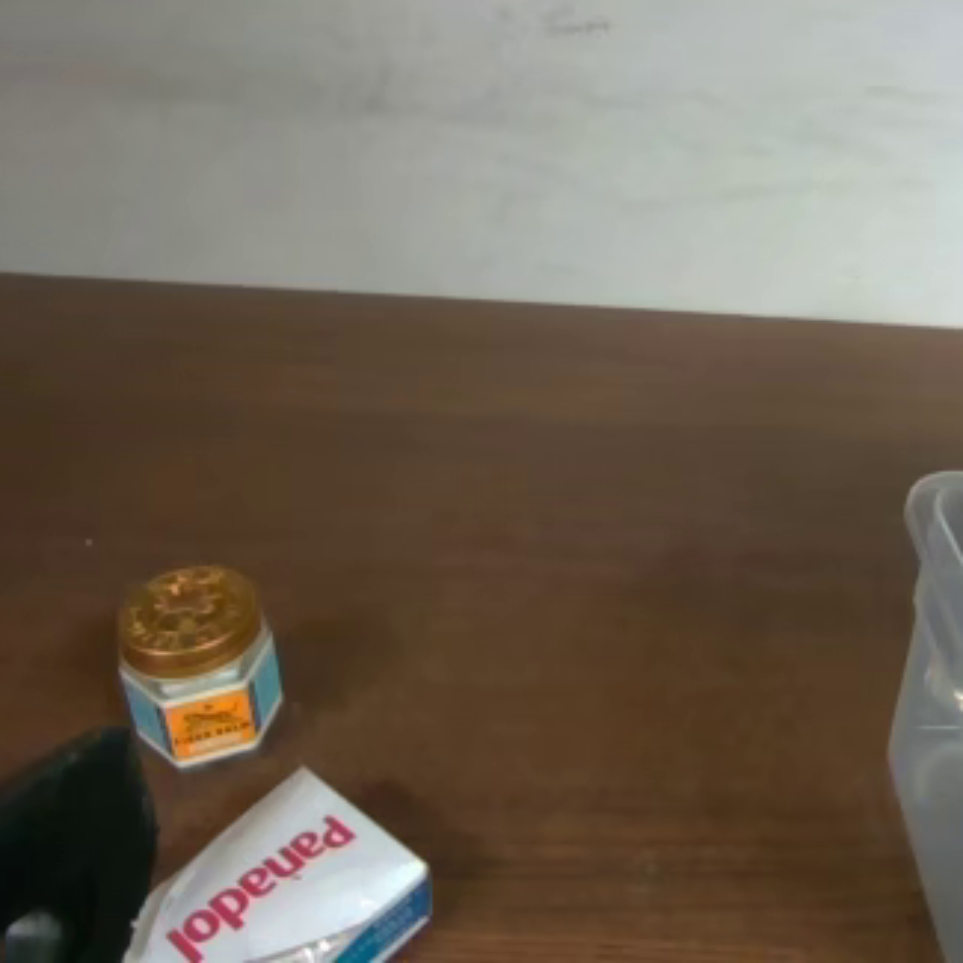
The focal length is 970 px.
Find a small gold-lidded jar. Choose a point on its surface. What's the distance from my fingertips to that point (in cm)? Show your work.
Where the fingertips would meet: at (615, 772), depth: about 9.5 cm
Small gold-lidded jar: at (197, 638), depth: about 27.3 cm
Ahead = object depth - fingertip depth = 27.3 - 9.5 = 17.8 cm
Right of the fingertips: about -12.1 cm
Down from the fingertips: about 2.5 cm
Distance = sqrt(ahead^2 + right^2 + down^2) = sqrt(17.8^2 + (-12.1)^2 + 2.5^2) = 21.7 cm
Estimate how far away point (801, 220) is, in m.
0.606
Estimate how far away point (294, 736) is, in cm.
30.7
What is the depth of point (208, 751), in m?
0.287
